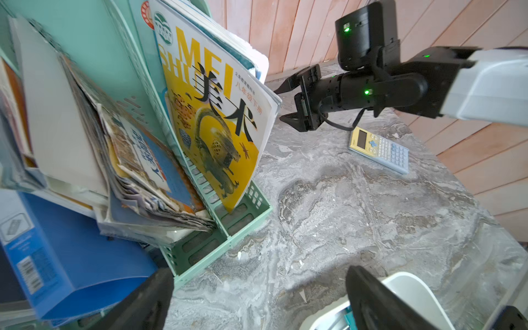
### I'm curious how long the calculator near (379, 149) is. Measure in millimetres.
I'd guess 163 millimeters.

